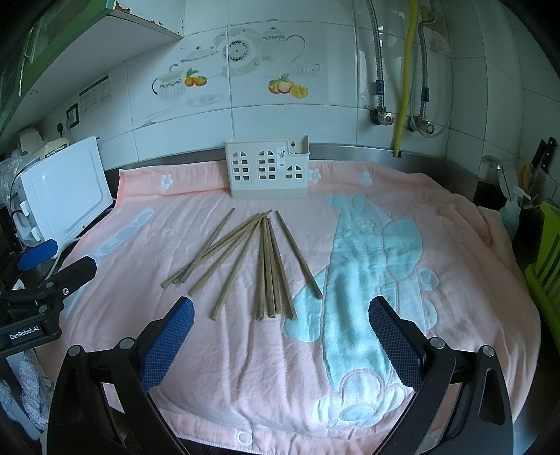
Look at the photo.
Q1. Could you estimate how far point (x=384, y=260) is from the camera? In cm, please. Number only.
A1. 31.1

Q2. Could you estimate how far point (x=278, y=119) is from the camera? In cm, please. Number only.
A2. 49.8

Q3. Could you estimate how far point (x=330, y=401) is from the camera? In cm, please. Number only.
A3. 15.8

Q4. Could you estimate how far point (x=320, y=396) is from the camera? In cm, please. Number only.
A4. 16.2

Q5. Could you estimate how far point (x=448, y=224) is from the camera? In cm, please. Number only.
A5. 36.3

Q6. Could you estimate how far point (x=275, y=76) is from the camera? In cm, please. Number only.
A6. 42.9

